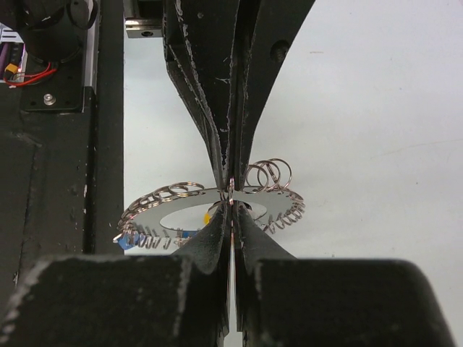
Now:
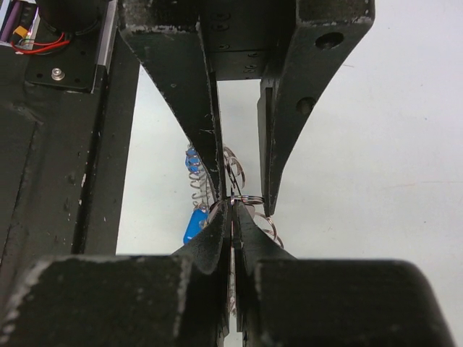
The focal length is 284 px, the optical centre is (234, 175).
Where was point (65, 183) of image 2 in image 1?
[68, 196]
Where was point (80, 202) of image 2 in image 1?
[85, 210]
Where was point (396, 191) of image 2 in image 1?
[383, 160]
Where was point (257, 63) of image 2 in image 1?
moved
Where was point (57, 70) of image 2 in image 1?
[48, 96]
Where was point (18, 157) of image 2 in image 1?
[22, 178]
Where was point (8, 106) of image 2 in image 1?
[8, 135]
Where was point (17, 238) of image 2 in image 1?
[30, 251]
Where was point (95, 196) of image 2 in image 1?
[98, 205]
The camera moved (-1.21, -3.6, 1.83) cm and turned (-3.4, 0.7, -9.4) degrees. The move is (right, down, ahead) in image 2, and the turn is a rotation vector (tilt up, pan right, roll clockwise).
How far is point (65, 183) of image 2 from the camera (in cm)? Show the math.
In image 1: (68, 196)
Lens distortion: small
Without the rotation = (68, 196) rotated by (3.4, -0.7, 9.4) degrees = (63, 151)
Disparity in y = 151 - 183 = -32 px
Pixels from centre = 151 - 175 = -24 px
Depth = (focal length * move down - pixels from centre * move ahead) / disparity = (284 * (-3.6) - (-24) * 1.83) / (-32) = (-1022.4 - (-43.92)) / (-32) = -978.48 / (-32) = 30.6 cm
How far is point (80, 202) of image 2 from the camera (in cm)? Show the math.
In image 1: (85, 210)
Lens distortion: small
Without the rotation = (85, 210) rotated by (3.4, -0.7, 9.4) degrees = (79, 168)
Disparity in y = 168 - 202 = -34 px
Pixels from centre = 168 - 175 = -7 px
Depth = (focal length * move down - pixels from centre * move ahead) / disparity = (284 * (-3.6) - (-7) * 1.83) / (-34) = (-1022.4 - (-12.81)) / (-34) = -1009.59 / (-34) = 29.7 cm
